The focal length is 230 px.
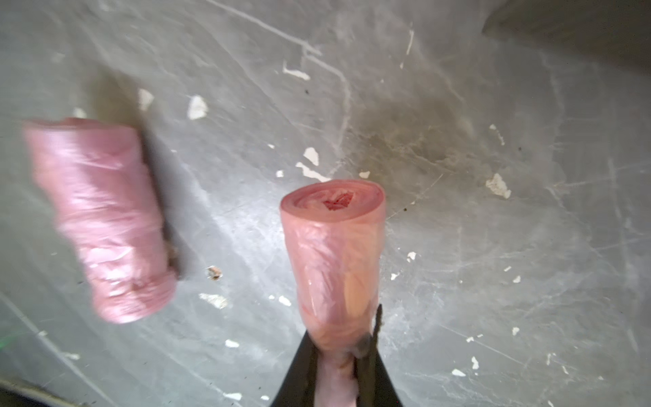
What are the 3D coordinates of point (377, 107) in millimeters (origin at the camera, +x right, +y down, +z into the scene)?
(24, -48, 120)

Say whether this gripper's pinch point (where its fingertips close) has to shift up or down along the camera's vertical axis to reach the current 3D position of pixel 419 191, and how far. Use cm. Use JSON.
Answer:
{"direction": "up", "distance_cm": 5.8}

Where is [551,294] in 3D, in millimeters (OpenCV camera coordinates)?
(136, 52, 142)

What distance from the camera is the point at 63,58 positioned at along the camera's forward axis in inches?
4.97

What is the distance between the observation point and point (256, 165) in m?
0.13

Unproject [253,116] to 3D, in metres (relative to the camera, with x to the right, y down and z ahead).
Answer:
(-0.043, -0.046, 0.126)

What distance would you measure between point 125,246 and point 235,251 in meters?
0.06

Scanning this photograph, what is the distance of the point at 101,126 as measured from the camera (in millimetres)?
111

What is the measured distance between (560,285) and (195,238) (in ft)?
0.76

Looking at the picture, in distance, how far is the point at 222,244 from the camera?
151 millimetres

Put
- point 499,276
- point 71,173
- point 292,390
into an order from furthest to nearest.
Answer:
point 499,276 > point 71,173 > point 292,390

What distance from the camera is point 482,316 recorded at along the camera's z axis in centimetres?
15.1

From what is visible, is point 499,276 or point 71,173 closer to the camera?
point 71,173

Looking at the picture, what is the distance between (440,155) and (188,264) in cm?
17.4

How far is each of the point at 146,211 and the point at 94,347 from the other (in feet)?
0.52

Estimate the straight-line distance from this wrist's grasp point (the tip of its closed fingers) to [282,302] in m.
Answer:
0.08

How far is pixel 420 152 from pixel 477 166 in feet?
0.10

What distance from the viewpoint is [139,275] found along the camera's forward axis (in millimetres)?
129

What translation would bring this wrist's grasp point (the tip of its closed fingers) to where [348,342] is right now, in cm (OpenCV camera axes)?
(0.5, -0.7, -1.7)

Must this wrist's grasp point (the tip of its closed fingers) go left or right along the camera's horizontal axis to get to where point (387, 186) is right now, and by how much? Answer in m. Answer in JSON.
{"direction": "right", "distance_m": 0.031}

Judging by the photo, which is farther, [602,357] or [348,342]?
[602,357]

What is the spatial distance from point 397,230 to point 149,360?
0.740 feet

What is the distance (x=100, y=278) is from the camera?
0.12 m

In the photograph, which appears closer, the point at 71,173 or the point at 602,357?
the point at 71,173

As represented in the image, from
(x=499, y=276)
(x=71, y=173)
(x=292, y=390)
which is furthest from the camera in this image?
(x=499, y=276)

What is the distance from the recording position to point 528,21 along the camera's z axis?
10.4 cm

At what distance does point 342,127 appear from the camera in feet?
0.41
